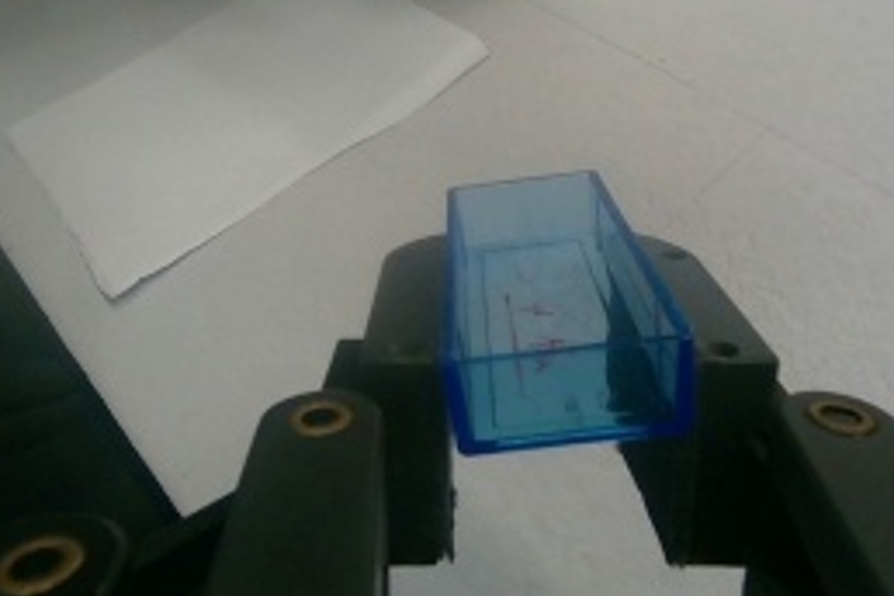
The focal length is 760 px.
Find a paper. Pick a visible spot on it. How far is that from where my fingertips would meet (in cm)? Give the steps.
Where the fingertips would meet: at (525, 299), depth ≈ 11.2 cm
Paper: at (164, 150), depth ≈ 26.7 cm
Ahead = object depth − fingertip depth = 26.7 − 11.2 = 15.5 cm
Right of the fingertips ≈ -11.6 cm
Down from the fingertips ≈ -4.4 cm
Total distance = √(ahead² + right² + down²) = √(15.5² + (-11.6)² + (-4.4)²) = 19.9 cm
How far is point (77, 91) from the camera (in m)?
0.293
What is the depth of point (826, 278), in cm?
20.2
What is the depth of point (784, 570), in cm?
6.8
